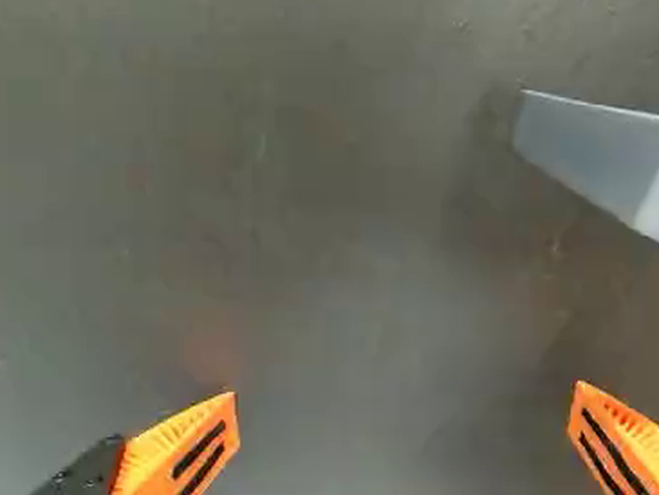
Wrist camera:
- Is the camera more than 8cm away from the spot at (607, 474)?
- yes
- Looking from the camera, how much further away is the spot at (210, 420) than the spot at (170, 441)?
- around 2.1cm
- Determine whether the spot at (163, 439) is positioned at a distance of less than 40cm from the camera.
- yes
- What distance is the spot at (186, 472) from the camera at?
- around 14.6cm
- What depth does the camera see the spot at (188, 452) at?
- around 14.7cm
